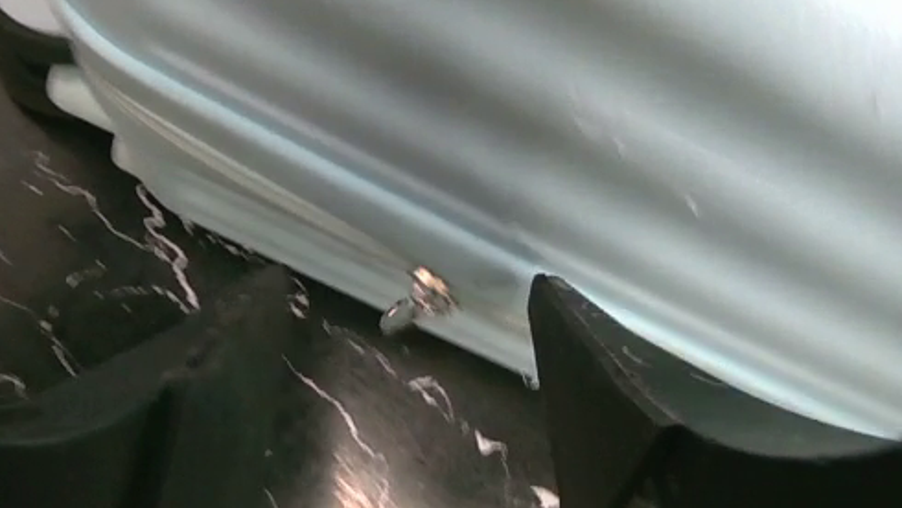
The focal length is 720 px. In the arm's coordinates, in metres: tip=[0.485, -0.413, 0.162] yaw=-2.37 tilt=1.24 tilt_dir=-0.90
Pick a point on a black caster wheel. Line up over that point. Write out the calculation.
Black caster wheel: pixel (24, 34)
Spot straight below the gripper: (312, 370)
Offset right in the image ≈ -0.107 m
Offset up in the image ≈ 0.095 m
Image right, in the arm's axes = (cos(yaw), sin(yaw)) = (cos(-2.37), sin(-2.37)) = (-0.717, -0.697)
Image up, in the arm's axes = (-sin(yaw), cos(yaw)) = (0.697, -0.717)
Move = offset right × image right + offset up × image up = -0.107 × (-0.717, -0.697) + 0.095 × (0.697, -0.717) = (0.143, 0.006) m
Target = tip + move = (0.485, -0.413) + (0.143, 0.006) = (0.628, -0.407) m
Length of the move = √(0.143² + 0.006²) = 0.143 m
Lined up already (within 0.02 m)? 0.143 ≥ 0.02, so no
